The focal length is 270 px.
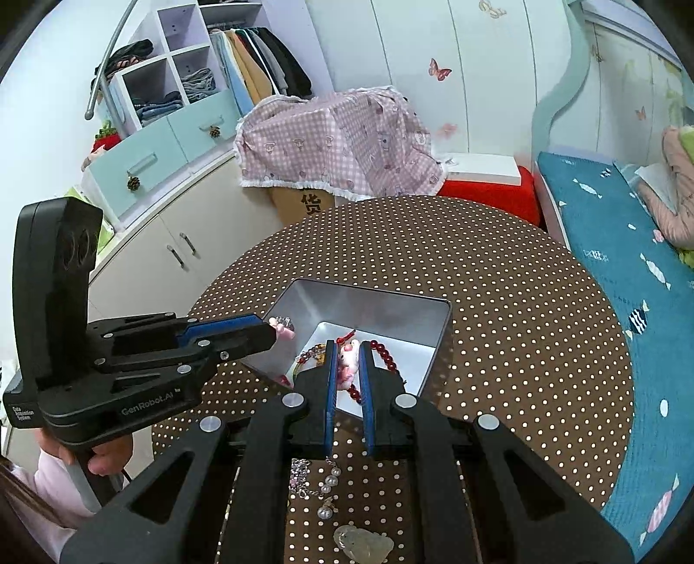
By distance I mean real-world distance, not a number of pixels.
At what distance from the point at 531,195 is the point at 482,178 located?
0.255 m

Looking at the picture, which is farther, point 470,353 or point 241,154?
point 241,154

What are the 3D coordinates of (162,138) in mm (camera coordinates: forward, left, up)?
(736, 707, 553)

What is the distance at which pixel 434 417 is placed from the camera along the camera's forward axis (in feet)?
0.223

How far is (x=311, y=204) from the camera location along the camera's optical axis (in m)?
1.115

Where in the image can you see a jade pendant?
(362, 542)

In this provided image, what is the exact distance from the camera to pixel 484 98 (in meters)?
1.009

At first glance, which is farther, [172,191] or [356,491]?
[172,191]

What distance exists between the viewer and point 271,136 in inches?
35.97

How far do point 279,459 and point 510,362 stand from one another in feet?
0.720

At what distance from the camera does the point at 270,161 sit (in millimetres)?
987

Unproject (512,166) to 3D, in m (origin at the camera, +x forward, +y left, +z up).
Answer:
(1.072, -0.837, 0.588)

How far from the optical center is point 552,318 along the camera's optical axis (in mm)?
210

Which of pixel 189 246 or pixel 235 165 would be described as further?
pixel 235 165

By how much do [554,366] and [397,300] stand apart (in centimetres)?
16.3

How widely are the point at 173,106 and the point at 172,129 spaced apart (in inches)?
4.35

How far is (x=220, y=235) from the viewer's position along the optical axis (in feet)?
3.245

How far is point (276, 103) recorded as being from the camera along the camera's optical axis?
1055 mm
